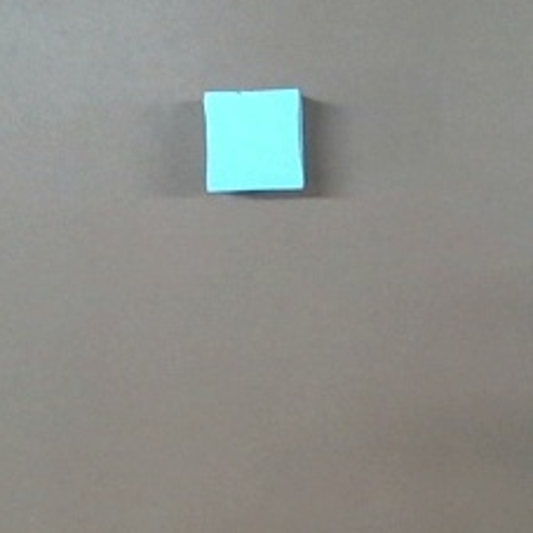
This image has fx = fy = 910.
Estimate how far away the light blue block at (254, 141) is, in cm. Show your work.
True size ≈ 6.0 cm
Endpoints: (253, 93), (256, 191)
Size in the image = √((256 − 253)² + (191 − 93)²) = 98 px
Depth = focal length × true size / size in the image = 910 × 6.0 / 98 = 55.7 cm
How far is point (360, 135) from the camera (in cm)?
61.2
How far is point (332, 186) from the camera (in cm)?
61.9
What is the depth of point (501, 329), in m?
0.636
